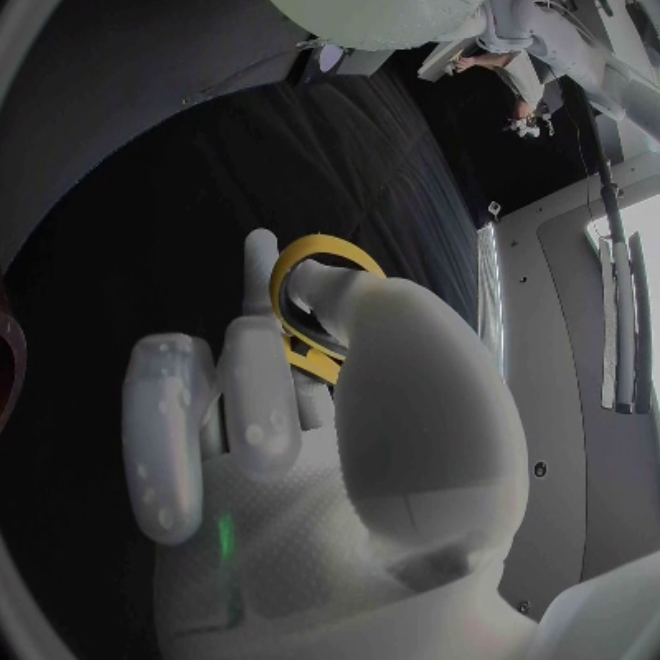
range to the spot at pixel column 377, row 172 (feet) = 3.1
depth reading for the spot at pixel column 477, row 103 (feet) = 4.8
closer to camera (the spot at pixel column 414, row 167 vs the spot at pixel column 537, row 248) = spot at pixel column 414, row 167
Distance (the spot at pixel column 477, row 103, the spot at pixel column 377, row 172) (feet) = 6.1
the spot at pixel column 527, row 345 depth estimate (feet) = 4.0
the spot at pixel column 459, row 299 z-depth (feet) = 4.6
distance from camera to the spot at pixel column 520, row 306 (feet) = 4.6
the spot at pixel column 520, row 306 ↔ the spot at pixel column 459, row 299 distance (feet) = 2.1
